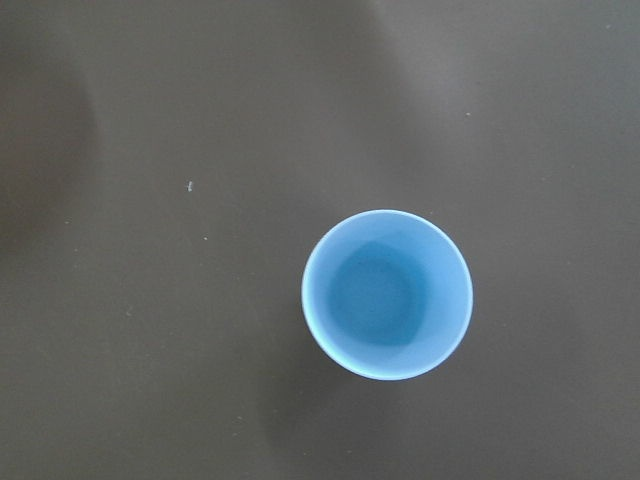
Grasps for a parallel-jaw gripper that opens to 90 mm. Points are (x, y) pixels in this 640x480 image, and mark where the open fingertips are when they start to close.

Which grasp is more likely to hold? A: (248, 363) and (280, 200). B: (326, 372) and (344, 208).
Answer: B

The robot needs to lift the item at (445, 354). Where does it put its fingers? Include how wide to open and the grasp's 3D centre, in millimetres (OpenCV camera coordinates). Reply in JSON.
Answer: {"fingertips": [[322, 368], [469, 266]], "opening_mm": 89, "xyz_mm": [38, 37, 232]}

